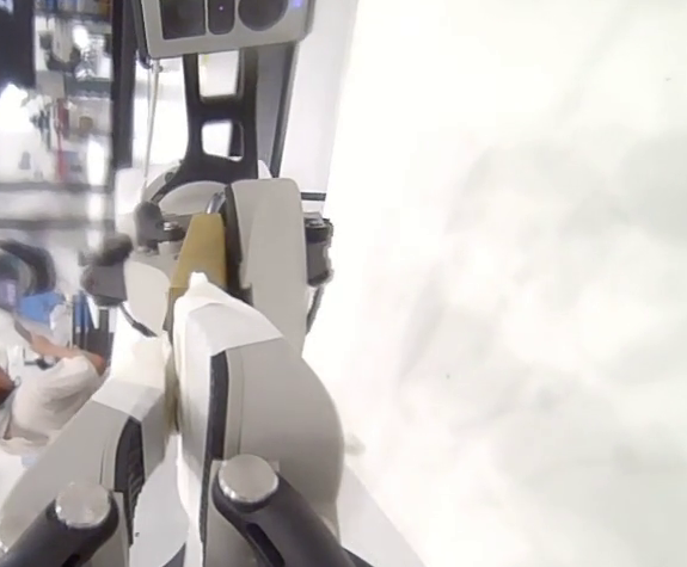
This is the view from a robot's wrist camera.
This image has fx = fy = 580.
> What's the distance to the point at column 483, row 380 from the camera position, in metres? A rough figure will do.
Relative to the camera, the point at column 483, row 380 sits at a depth of 0.43 m.
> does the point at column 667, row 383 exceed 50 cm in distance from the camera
nope
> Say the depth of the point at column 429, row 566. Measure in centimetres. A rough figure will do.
Looking through the camera, the point at column 429, row 566 is about 46 cm away.
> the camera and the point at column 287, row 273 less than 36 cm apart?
yep
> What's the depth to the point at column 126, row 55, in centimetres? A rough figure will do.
Measured from the camera, the point at column 126, row 55 is 122 cm away.
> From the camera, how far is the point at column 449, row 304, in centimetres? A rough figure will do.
The distance from the camera to the point at column 449, row 304 is 46 cm.
